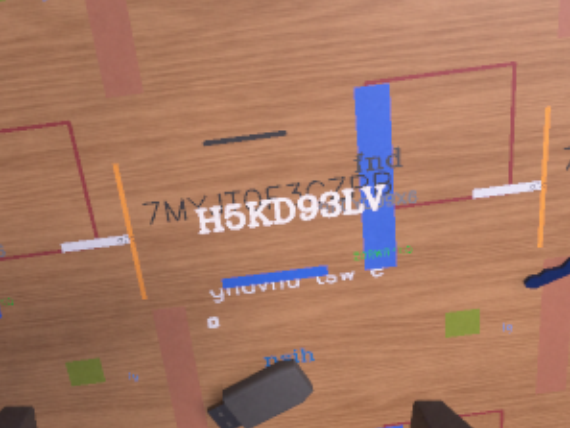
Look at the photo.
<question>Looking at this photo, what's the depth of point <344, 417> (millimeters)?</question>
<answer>306 mm</answer>
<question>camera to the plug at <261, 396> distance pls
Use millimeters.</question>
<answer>287 mm</answer>
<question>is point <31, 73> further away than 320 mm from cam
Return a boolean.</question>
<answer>False</answer>
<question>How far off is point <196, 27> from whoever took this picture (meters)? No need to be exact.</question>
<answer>0.23 m</answer>
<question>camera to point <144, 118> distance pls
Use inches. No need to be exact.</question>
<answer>9 in</answer>
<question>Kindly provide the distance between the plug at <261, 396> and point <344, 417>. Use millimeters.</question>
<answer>42 mm</answer>
